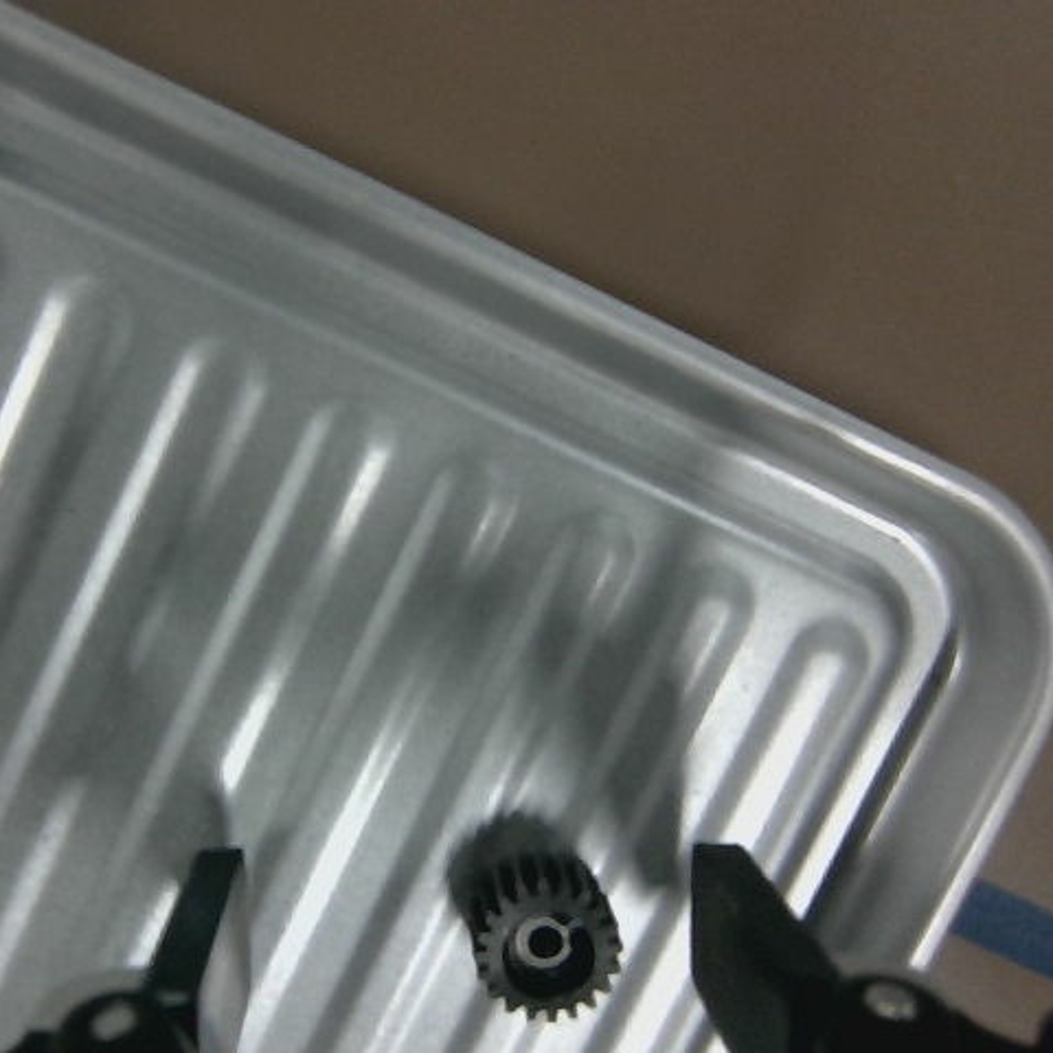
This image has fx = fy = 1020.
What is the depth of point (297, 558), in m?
0.152
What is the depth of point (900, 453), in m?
0.149
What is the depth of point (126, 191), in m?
0.144
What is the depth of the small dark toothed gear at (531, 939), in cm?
15.1
